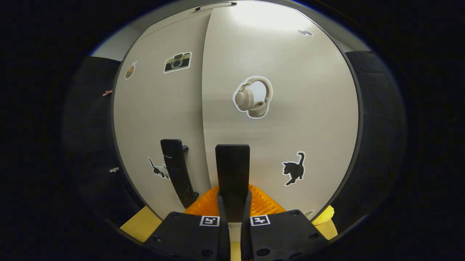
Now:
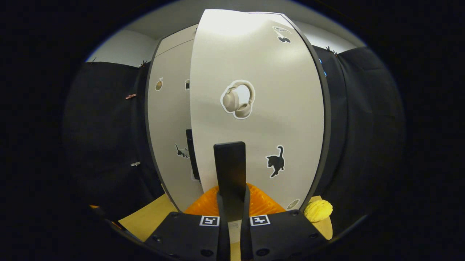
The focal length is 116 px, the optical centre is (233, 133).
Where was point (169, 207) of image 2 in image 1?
[156, 218]
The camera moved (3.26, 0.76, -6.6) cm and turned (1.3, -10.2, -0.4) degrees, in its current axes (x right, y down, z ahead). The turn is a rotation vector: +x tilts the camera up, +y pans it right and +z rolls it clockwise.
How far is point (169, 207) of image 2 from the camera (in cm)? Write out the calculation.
Match in image 1: (156, 218)
Lens distortion: too large to triangulate
Depth: about 37.0 cm
